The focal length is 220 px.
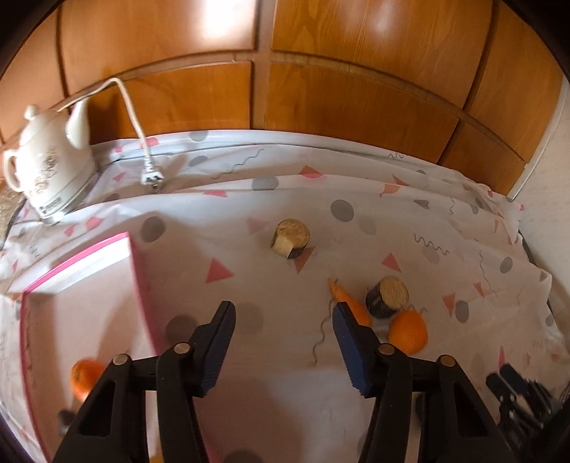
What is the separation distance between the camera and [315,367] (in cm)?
15.6

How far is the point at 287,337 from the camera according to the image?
16.9cm

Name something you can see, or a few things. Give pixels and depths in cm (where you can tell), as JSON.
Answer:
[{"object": "patterned white tablecloth", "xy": [356, 221], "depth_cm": 25.5}, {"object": "slim orange carrot", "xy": [347, 301]}, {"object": "round orange mandarin", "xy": [408, 332], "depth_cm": 15.1}, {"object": "pink-rimmed cardboard tray", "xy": [76, 261]}]

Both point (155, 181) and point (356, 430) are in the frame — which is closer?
point (356, 430)

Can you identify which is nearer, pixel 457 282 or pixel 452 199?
pixel 457 282

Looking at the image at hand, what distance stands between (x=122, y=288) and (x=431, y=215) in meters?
0.40

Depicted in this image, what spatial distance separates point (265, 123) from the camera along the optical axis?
0.31 meters

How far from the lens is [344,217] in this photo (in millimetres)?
254

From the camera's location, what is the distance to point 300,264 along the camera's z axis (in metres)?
0.21

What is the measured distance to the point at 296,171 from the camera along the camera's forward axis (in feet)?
0.95

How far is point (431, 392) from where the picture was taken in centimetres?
5.6

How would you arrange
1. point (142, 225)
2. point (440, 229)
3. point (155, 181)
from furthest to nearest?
point (440, 229) > point (155, 181) > point (142, 225)

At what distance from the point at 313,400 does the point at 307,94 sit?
377mm

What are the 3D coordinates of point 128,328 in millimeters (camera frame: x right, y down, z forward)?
(-134, 69, 146)

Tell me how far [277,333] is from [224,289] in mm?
59

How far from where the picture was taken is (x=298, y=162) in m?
0.30

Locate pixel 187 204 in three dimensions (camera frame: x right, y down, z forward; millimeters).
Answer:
(-104, -48, 218)

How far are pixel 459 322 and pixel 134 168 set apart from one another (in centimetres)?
50.8
